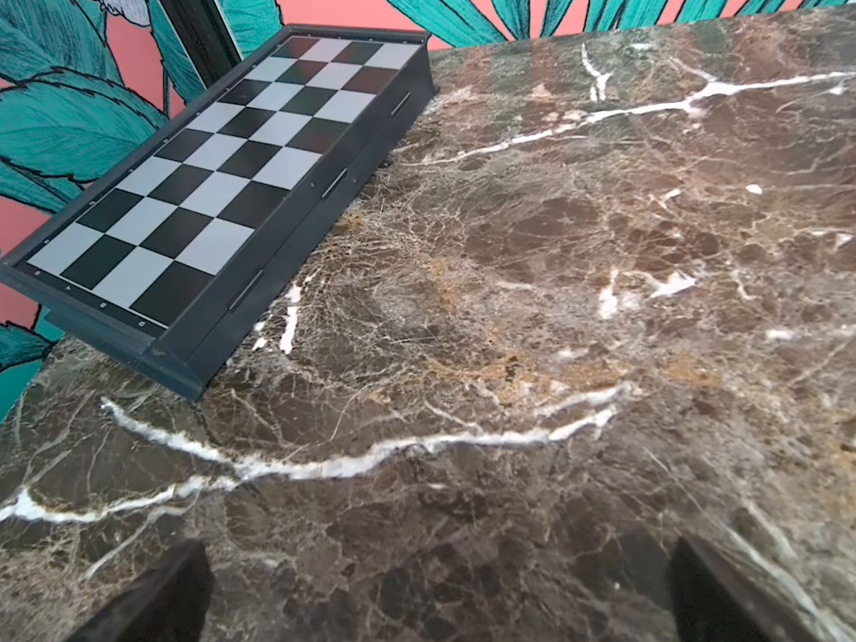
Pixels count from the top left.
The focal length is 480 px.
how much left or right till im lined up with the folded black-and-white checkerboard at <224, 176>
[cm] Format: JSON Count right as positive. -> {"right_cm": -10.9}
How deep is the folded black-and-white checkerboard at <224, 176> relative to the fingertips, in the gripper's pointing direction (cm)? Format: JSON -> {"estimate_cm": 18.3}
